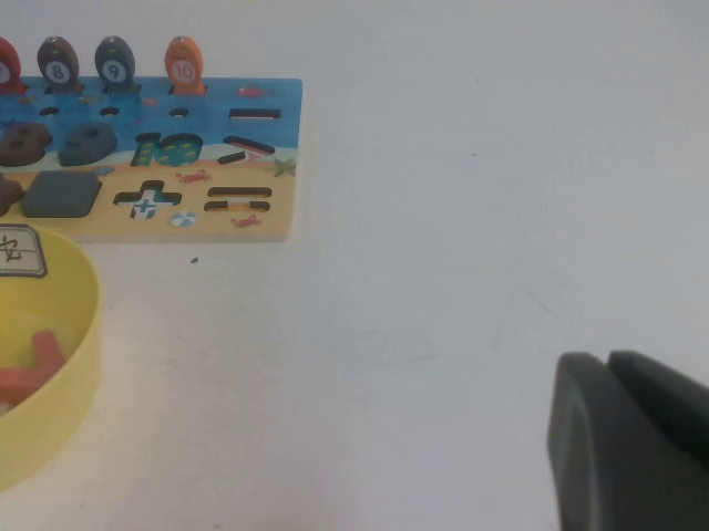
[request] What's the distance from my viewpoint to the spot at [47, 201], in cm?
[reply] roughly 36.9 centimetres
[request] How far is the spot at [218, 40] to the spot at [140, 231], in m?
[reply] roughly 0.258 metres
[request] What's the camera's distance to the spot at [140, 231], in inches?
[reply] roughly 14.1 inches
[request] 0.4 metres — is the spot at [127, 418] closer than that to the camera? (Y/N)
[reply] Y
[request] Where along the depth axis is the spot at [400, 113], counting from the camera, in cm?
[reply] roughly 45.7 centimetres
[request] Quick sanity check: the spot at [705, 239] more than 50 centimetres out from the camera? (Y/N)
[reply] N
